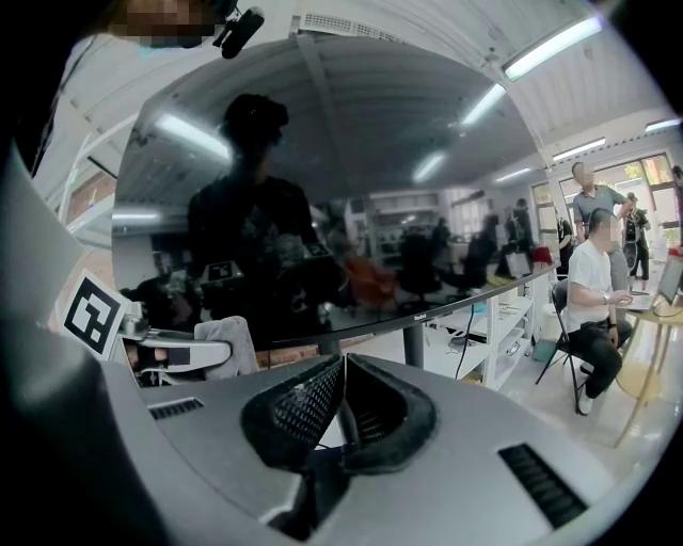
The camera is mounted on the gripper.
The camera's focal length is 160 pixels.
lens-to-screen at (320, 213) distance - 20.7 cm.
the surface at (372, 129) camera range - 20.2 cm.
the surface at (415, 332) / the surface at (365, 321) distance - 20.8 cm.
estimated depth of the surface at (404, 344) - 38.3 cm.
